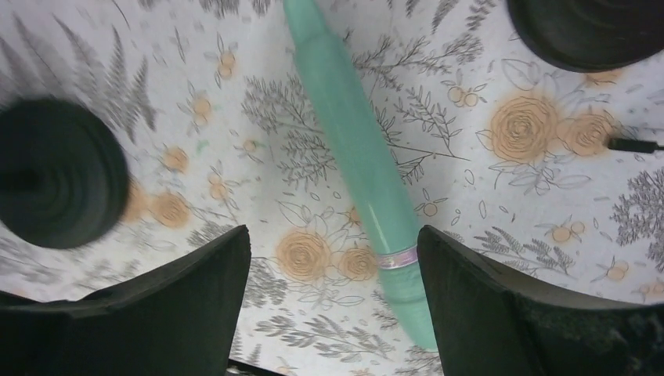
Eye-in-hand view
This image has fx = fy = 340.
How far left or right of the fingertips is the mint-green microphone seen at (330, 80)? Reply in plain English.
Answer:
The side-to-side move that centers the gripper on the mint-green microphone is 0.002 m left.
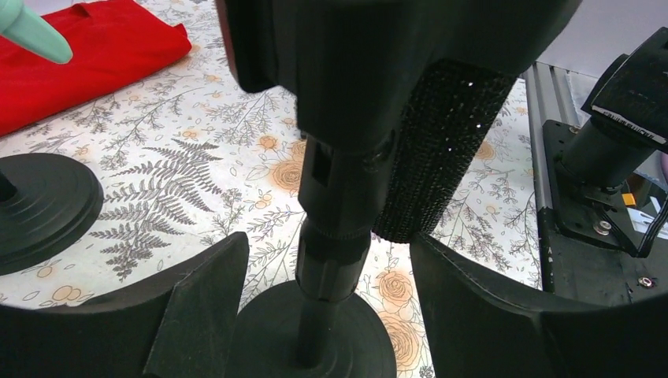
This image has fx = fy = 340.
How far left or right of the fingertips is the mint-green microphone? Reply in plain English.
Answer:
The side-to-side move that centers the gripper on the mint-green microphone is 0.185 m left.
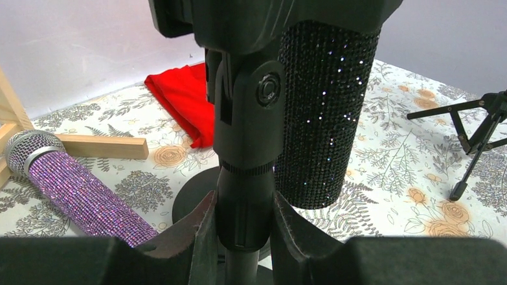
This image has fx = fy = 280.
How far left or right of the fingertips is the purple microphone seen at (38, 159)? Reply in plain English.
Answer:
The side-to-side move that centers the gripper on the purple microphone seen at (38, 159) is 0.199 m left.
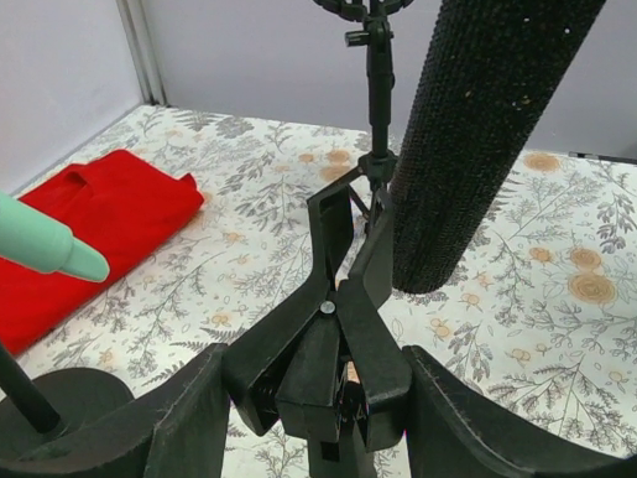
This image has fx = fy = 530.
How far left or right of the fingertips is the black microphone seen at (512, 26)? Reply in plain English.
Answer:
The side-to-side move that centers the gripper on the black microphone seen at (512, 26) is 0.048 m right.
